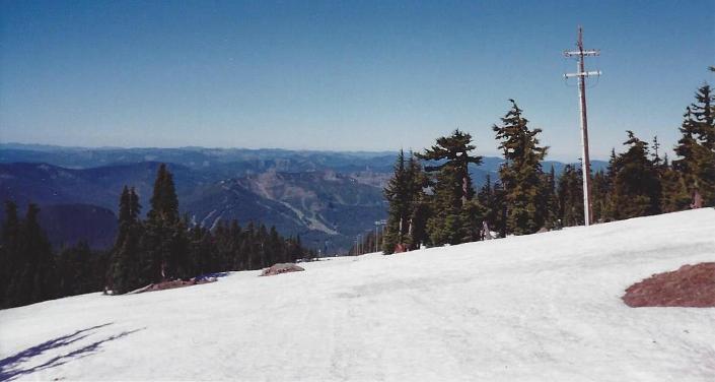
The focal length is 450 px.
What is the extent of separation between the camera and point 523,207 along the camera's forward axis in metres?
42.8

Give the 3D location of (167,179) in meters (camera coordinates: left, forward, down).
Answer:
(28.37, 67.75, -1.74)

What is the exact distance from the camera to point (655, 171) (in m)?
55.5

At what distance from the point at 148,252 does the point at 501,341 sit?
58889 mm

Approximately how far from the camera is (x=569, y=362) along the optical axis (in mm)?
11305

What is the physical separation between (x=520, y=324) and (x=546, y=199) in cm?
3239

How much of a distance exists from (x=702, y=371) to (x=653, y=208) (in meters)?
53.1

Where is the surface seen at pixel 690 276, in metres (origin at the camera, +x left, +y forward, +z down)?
(-11.85, 16.14, 3.05)

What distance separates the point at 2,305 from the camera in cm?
6762

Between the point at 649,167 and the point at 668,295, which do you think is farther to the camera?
the point at 649,167

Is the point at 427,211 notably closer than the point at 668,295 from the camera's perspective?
No

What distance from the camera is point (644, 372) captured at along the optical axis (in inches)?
403

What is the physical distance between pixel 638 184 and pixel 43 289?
3409 inches

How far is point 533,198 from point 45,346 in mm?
38167

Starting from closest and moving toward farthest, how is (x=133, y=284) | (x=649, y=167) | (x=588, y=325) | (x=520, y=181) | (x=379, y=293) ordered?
(x=588, y=325), (x=379, y=293), (x=520, y=181), (x=649, y=167), (x=133, y=284)

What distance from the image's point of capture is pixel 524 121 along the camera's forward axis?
43.4 metres

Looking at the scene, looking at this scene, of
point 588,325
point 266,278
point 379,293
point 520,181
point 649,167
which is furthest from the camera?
point 649,167

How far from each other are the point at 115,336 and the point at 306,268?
2753 centimetres

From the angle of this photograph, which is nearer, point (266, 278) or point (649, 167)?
point (266, 278)

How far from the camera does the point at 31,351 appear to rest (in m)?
19.2

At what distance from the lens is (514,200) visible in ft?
142

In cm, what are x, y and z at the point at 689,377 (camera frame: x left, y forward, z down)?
(-716, 978, 402)

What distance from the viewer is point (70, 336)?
2127 cm
